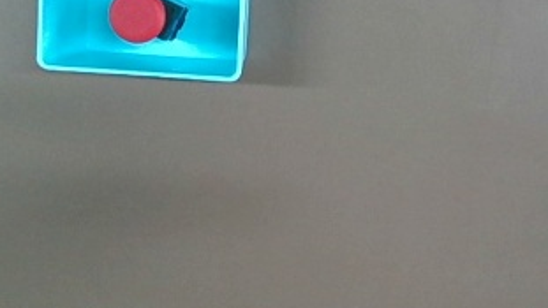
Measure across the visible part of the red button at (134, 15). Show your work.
Actual size ≈ 3.7 cm
Endpoints: (110, 15), (164, 15)
Apparent size = 164 - 110 = 54 px
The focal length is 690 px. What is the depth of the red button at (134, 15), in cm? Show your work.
Depth = focal length * actual size / apparent size = 690 * 3.7 / 54 = 47.3 cm
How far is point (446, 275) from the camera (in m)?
0.582
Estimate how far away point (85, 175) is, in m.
0.559
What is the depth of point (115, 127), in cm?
55.6
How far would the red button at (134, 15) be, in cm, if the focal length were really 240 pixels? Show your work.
Depth = focal length * actual size / apparent size = 240 * 3.7 / 54 = 16.4 cm
